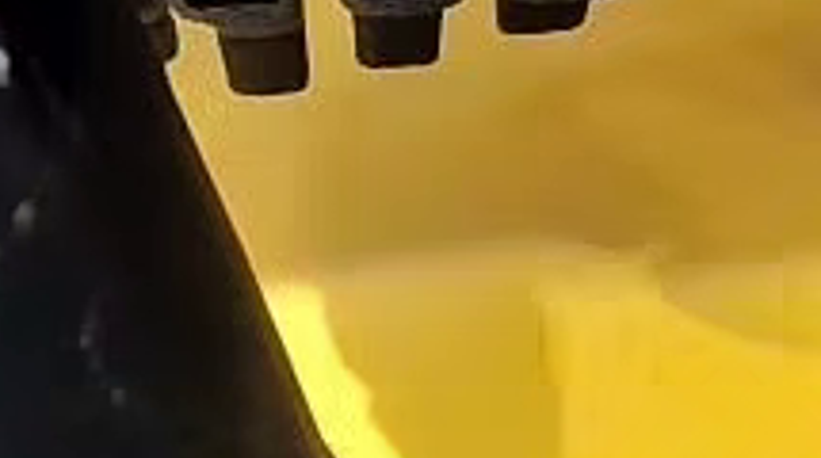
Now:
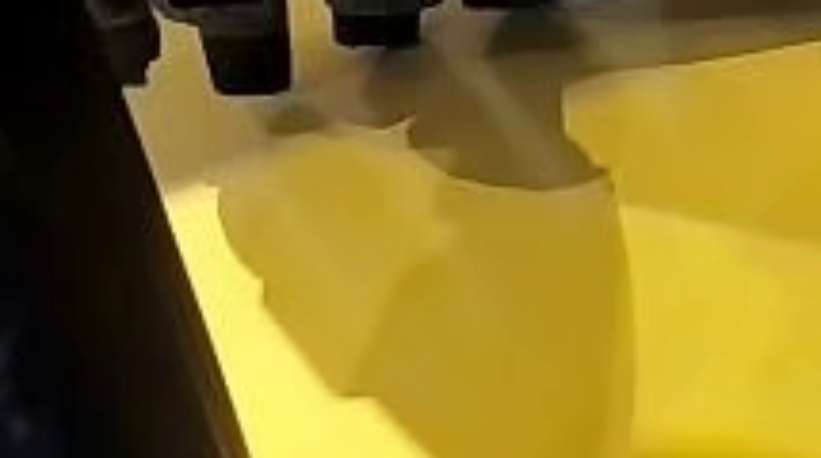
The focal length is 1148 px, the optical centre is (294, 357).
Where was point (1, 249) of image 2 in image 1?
on the gripper
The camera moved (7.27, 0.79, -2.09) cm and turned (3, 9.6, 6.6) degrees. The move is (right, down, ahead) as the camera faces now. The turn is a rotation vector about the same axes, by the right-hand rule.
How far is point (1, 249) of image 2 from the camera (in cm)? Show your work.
Match in image 1: it moves with the camera, so can't triangulate
Depth by eye ≈ 5.5 cm
